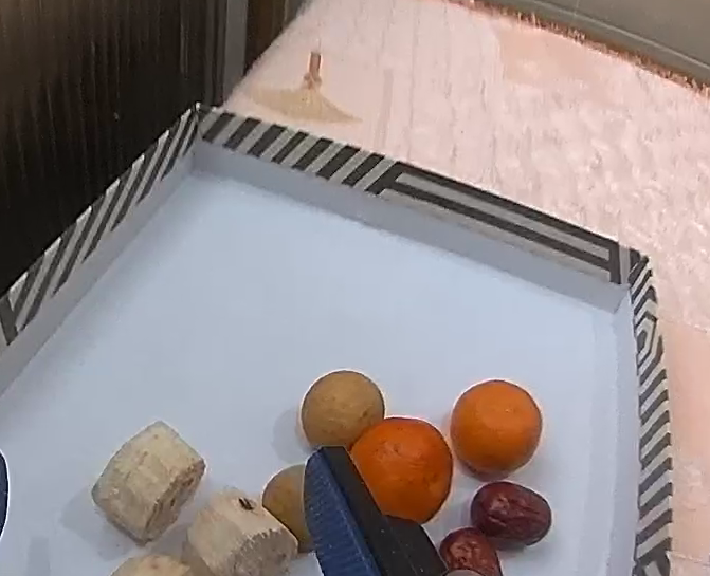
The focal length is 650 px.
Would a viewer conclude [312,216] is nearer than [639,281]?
No

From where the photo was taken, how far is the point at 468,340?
0.869ft

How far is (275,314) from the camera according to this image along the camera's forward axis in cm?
25.4

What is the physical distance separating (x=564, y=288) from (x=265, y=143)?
0.503 ft

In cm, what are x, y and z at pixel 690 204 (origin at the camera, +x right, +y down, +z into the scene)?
(24.3, -5.7, 41.6)

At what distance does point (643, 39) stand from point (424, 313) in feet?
2.238

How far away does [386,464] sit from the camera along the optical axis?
0.180 m

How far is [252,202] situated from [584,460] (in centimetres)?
18.7

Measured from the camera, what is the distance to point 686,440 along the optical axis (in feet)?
0.830

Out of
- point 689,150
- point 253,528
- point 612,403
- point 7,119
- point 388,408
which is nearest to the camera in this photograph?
point 253,528

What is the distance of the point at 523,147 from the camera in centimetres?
41.0

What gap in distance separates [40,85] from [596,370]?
402 mm

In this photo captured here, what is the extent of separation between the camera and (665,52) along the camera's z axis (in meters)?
0.749

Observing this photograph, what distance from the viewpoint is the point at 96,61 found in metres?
0.488

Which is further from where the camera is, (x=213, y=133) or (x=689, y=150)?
(x=689, y=150)

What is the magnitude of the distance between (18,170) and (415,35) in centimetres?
34.1

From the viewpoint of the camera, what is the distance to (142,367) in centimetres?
22.0

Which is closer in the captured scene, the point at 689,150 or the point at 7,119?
the point at 7,119

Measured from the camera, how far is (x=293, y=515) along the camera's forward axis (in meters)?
0.175

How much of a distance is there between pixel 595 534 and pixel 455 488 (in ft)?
0.186

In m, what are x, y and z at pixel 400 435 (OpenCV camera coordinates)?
(0.014, 0.042, 0.185)

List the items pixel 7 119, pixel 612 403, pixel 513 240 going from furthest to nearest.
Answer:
pixel 7 119
pixel 513 240
pixel 612 403

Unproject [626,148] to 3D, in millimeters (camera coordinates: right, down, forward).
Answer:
(209, -100, 451)
